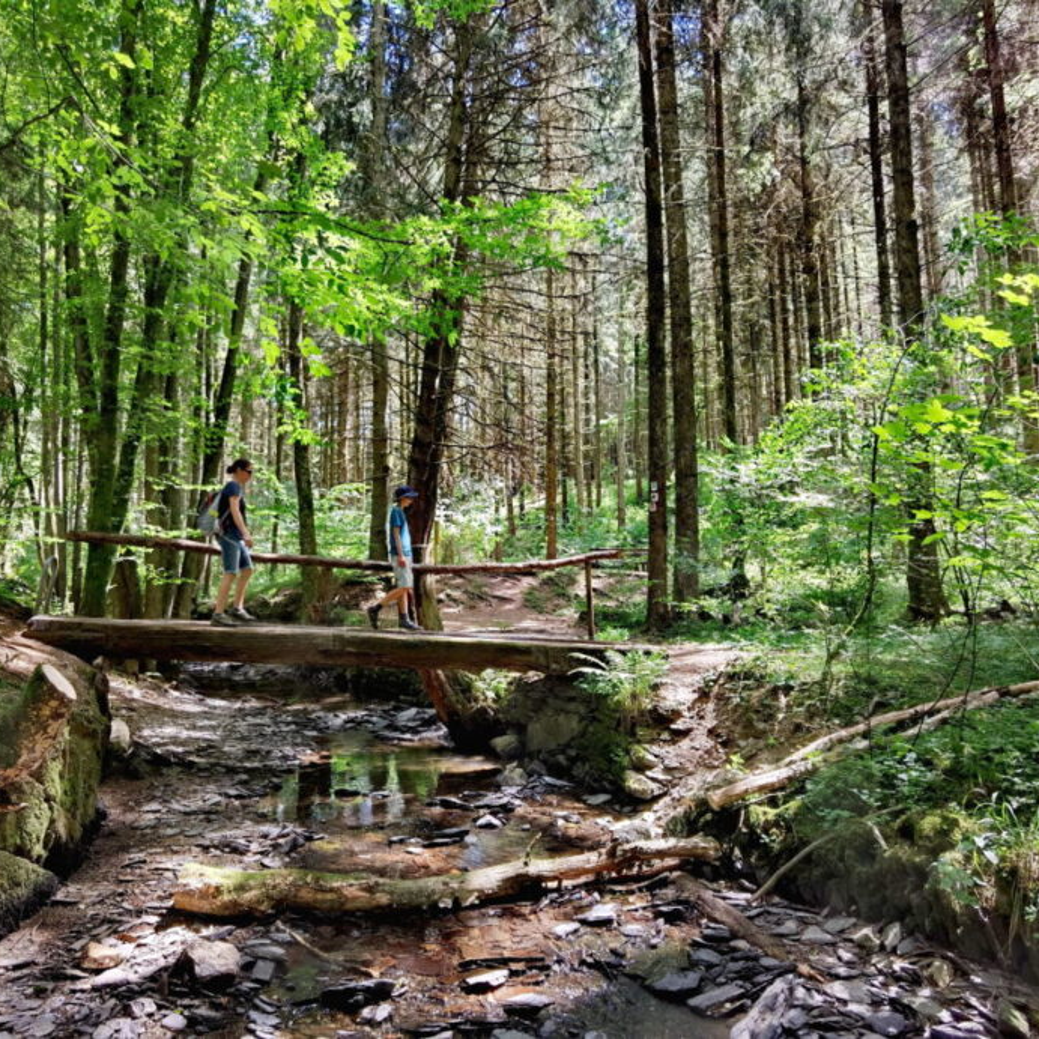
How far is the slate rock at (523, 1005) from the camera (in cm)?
433.6
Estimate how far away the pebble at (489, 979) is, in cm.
458.6
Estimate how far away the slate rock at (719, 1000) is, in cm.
425.4
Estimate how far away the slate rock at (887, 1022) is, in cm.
384.6
